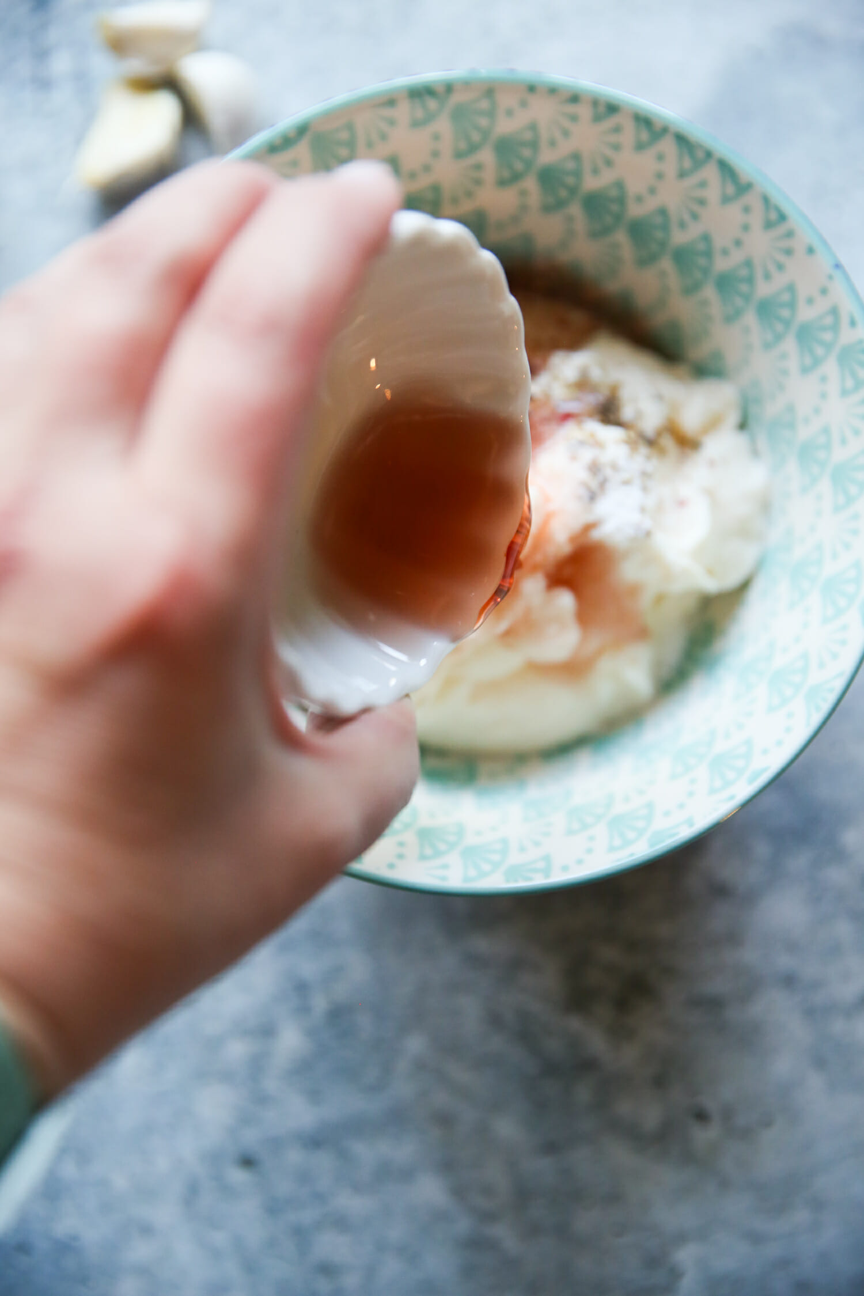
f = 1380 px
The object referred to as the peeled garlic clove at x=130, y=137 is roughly 0.03 meters long.
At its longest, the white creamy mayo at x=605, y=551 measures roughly 0.08 meters.
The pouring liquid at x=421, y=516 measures 0.04 meters across.
